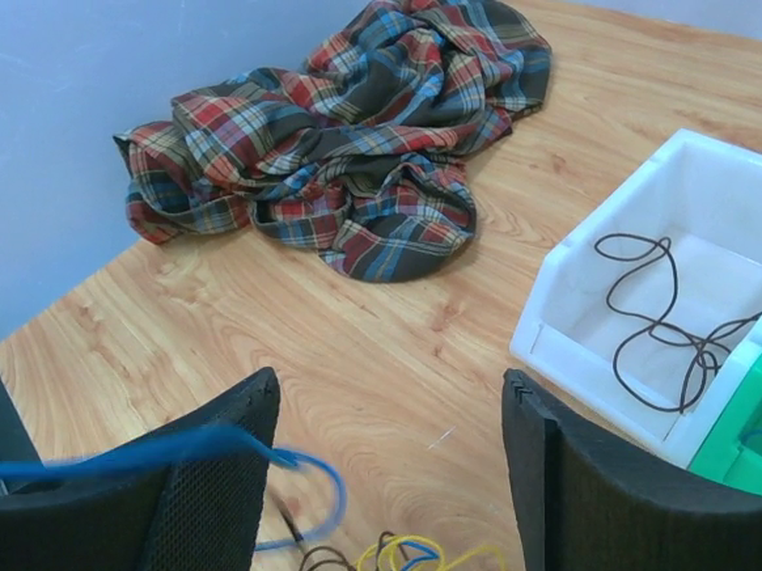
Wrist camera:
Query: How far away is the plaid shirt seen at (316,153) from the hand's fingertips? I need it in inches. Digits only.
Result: 14.0
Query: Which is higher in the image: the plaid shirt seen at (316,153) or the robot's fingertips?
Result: the plaid shirt seen at (316,153)
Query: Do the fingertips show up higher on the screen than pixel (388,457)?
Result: yes
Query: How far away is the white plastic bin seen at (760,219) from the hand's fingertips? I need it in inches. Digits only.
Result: 12.5
